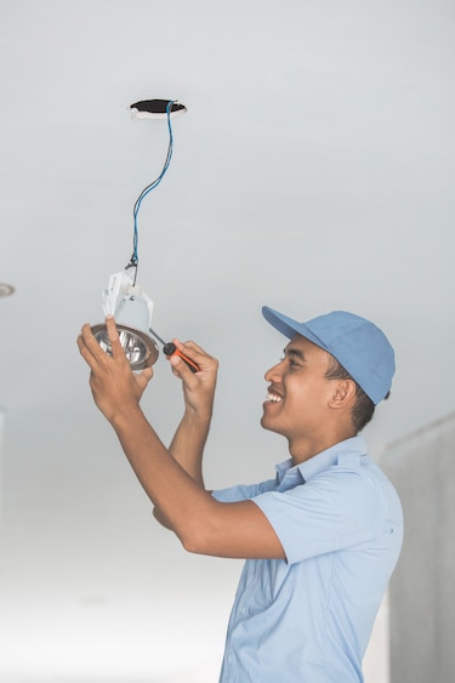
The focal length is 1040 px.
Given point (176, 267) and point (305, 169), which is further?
point (176, 267)

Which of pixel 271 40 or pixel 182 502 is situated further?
pixel 271 40

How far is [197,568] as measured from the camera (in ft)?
20.9

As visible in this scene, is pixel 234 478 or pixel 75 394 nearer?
pixel 75 394

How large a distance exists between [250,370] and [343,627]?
245 cm

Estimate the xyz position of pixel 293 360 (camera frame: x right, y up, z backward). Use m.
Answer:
(0.14, -0.04, -2.16)

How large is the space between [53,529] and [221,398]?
1893mm

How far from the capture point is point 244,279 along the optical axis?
3.48 meters

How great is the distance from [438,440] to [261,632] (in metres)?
3.27

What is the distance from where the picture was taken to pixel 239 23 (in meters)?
2.04

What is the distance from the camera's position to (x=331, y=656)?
1.89 meters

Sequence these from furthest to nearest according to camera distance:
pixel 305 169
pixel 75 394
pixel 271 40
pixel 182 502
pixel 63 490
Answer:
pixel 63 490 → pixel 75 394 → pixel 305 169 → pixel 271 40 → pixel 182 502

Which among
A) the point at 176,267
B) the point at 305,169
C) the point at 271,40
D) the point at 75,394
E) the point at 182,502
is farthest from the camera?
the point at 75,394

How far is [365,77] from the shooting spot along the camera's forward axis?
224 cm

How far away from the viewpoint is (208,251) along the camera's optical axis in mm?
3242

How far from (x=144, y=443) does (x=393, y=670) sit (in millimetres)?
4007

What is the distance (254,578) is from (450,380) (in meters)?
2.59

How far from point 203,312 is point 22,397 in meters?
1.29

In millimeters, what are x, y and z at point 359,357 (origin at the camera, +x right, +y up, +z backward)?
(267, -32, -2103)

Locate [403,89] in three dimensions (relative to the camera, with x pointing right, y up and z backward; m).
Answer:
(0.39, 0.55, -2.29)

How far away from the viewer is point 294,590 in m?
1.91

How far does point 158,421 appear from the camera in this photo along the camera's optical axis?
4.83m

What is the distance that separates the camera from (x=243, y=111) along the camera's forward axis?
7.81 ft
